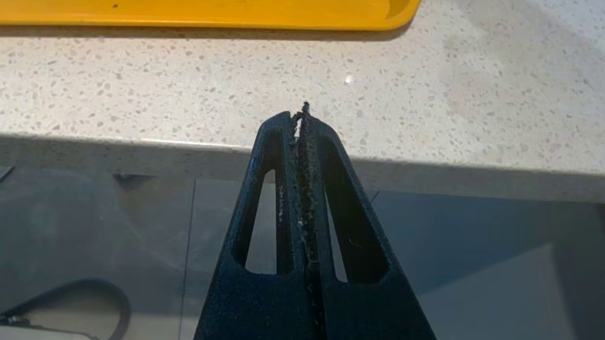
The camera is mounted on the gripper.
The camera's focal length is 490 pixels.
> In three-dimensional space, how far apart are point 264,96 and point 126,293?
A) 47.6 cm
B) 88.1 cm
B
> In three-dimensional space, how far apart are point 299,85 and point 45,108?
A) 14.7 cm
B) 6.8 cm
A
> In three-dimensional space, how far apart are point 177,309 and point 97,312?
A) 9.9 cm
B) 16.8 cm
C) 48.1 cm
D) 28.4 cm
B
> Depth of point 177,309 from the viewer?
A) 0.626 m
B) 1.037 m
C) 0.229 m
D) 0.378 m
B
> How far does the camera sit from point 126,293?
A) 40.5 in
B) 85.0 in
A
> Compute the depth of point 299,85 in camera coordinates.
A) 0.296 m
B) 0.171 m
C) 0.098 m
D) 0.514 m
A
